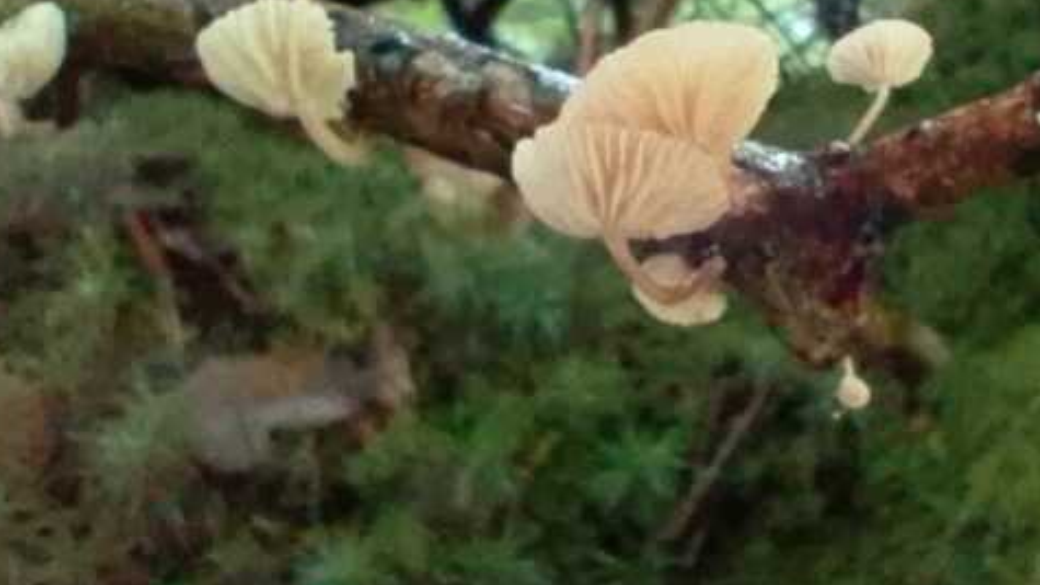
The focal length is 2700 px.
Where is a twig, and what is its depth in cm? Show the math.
Location: (714, 465)
Opposite edges: (664, 542), (769, 382)
Size in pixels = sqrt((769 - 664)**2 + (542 - 382)**2) = 191 px
Real size ~ 1.8 cm
Distance from the camera = focal length * real size / size in pixels = 2700 * 1.8 / 191 = 25.4 cm
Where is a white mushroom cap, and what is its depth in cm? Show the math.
Location: (618, 182)
Opposite edges: (513, 167), (730, 196)
Size in pixels = sqrt((730 - 513)**2 + (196 - 167)**2) = 219 px
Real size ~ 1.5 cm
Distance from the camera = focal length * real size / size in pixels = 2700 * 1.5 / 219 = 18.5 cm
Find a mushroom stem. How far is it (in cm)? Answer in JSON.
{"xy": [657, 288], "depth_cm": 19.5}
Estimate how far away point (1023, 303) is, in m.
0.277
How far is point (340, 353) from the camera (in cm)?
25.8
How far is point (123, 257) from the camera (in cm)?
26.2
